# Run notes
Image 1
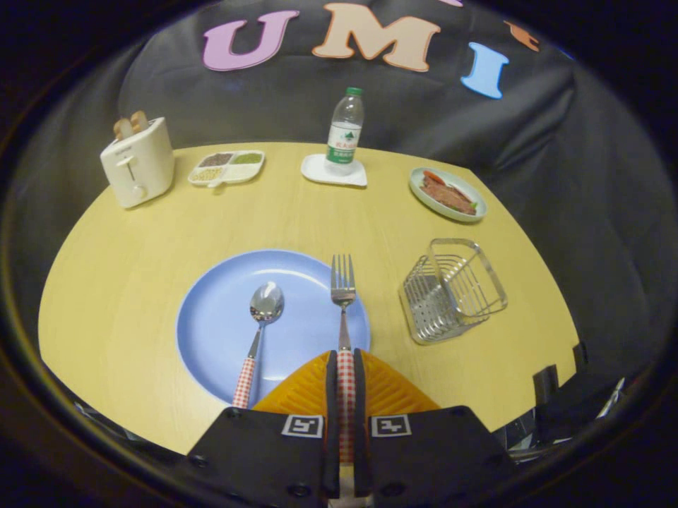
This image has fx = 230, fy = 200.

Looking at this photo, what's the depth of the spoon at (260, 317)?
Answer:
9.0 inches
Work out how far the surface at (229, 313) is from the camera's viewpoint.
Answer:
9.1 inches
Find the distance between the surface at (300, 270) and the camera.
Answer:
10.8 inches
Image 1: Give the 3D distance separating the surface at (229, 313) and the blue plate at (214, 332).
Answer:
1.2 inches
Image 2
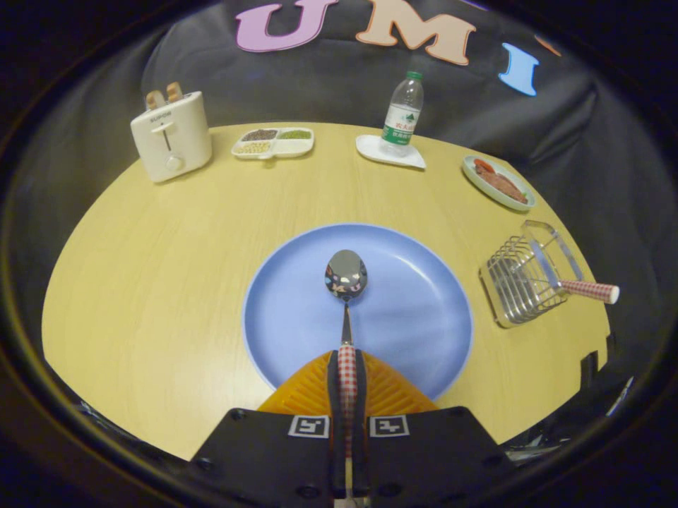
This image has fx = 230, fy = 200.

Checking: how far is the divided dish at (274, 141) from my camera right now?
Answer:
15.5 inches
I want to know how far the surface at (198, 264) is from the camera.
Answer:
8.9 inches
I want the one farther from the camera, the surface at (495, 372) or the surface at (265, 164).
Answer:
The surface at (265, 164)
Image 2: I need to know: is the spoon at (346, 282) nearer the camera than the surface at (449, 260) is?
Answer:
Yes
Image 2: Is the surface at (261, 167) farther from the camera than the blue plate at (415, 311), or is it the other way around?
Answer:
The surface at (261, 167)
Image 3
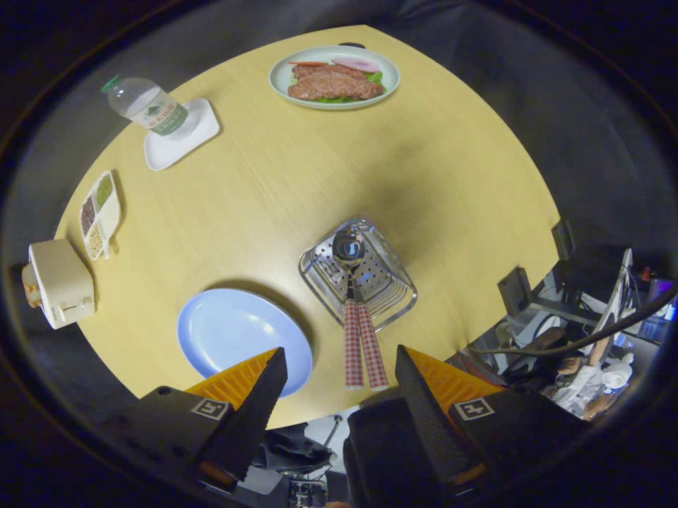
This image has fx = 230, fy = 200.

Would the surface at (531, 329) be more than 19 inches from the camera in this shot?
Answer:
Yes
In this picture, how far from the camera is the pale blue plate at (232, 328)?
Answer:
11.3 inches
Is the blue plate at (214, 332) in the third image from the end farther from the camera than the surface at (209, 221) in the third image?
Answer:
No
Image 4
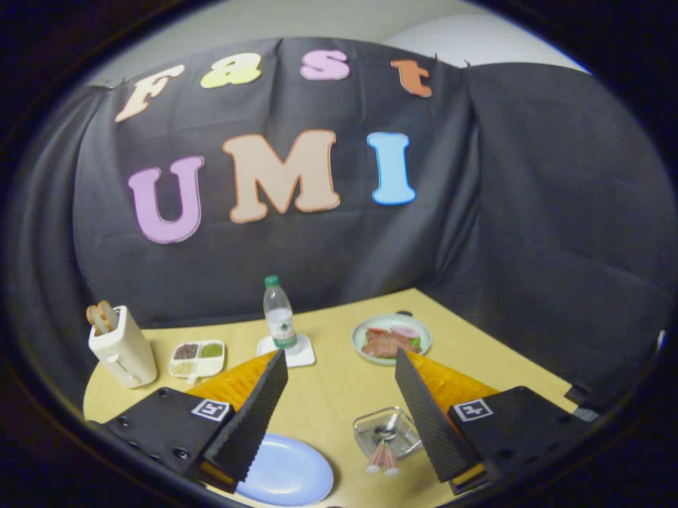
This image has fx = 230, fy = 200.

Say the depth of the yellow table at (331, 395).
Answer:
14.6 inches
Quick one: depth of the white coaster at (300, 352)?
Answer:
19.9 inches
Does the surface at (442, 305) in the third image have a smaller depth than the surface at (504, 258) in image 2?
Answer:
No
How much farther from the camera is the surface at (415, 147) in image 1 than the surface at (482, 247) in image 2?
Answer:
14.9 inches
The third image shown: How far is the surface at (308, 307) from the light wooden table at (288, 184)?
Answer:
7.4 inches
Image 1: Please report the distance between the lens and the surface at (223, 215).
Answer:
13.7 inches
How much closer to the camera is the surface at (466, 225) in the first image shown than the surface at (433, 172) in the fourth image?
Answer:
13.3 inches
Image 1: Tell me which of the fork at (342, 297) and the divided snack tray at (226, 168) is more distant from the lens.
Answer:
The divided snack tray
